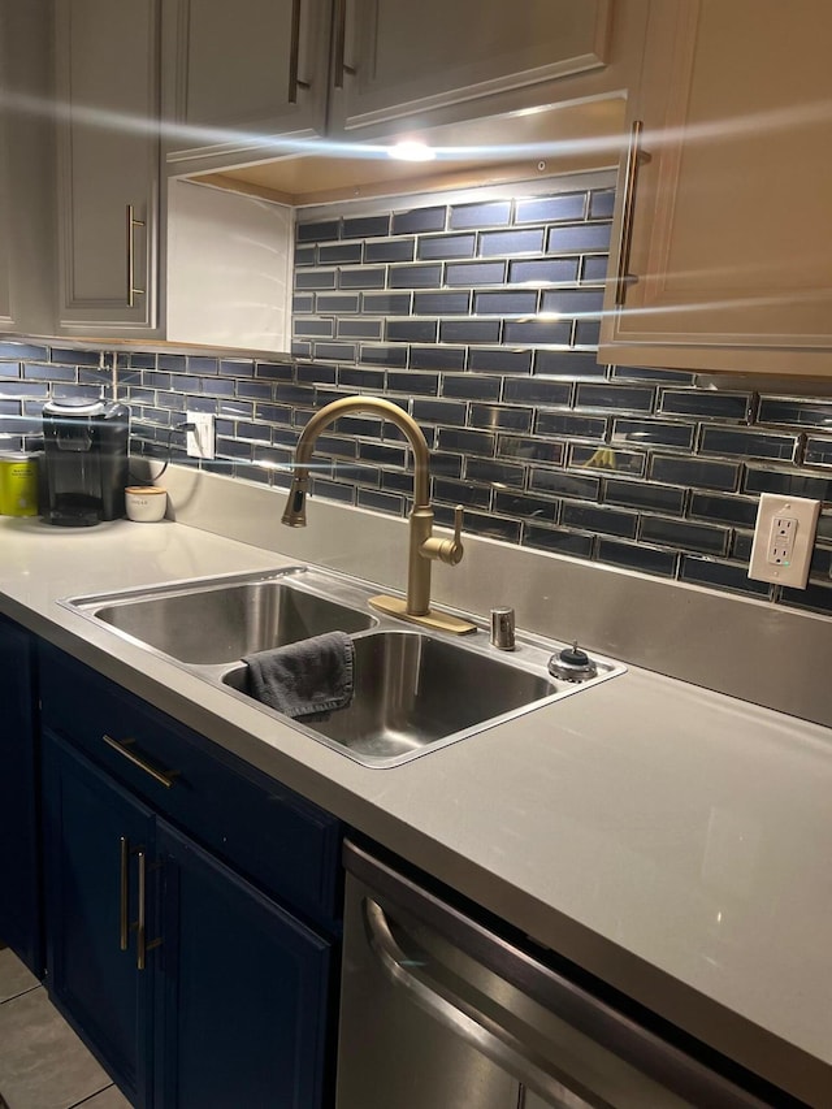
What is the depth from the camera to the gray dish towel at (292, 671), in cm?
142.6
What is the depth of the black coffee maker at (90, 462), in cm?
222.5
